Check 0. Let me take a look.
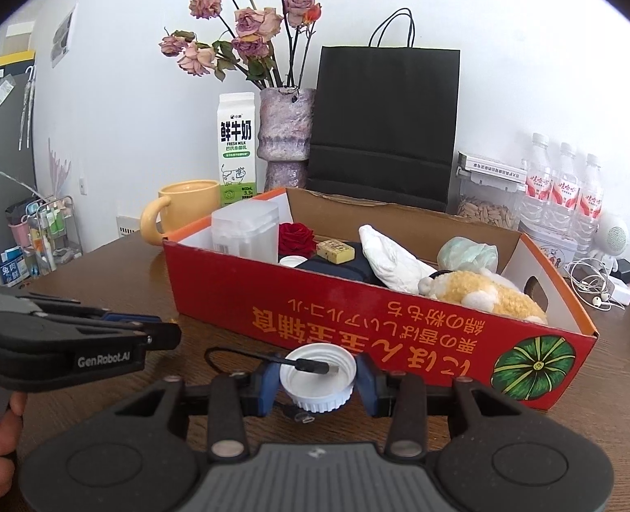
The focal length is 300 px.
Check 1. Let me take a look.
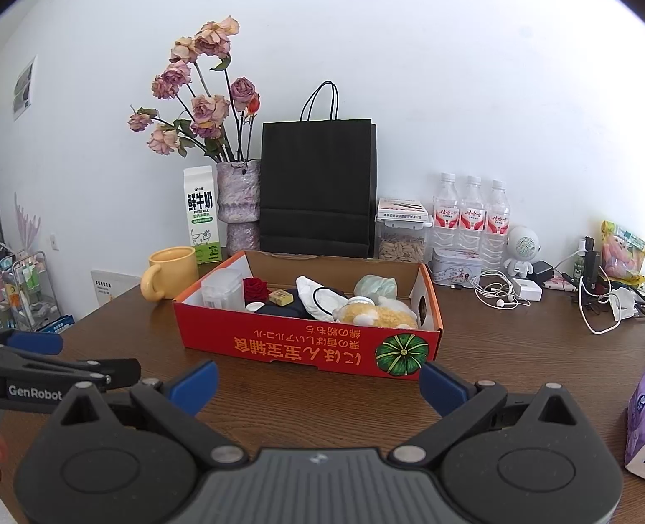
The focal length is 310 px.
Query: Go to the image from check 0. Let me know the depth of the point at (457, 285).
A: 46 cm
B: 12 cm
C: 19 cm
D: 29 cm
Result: C
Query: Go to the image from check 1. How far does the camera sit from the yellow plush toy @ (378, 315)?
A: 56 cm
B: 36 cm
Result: B
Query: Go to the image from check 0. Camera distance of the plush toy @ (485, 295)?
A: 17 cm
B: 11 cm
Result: A
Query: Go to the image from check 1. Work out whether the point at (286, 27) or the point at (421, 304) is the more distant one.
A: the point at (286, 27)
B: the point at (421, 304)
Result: A
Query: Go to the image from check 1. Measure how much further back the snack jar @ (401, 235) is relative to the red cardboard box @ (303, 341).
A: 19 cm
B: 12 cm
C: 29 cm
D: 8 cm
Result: C
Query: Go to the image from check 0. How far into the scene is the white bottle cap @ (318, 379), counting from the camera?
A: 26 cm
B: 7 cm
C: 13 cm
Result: C
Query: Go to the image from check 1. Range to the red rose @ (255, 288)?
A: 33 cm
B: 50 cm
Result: B
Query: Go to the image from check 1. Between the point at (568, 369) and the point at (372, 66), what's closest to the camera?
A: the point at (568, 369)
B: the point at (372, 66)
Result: A
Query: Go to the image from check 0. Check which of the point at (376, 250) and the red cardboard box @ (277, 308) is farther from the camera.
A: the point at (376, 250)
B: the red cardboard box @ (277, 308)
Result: A
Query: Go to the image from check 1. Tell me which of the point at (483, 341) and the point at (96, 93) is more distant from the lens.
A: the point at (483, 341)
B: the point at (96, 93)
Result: B
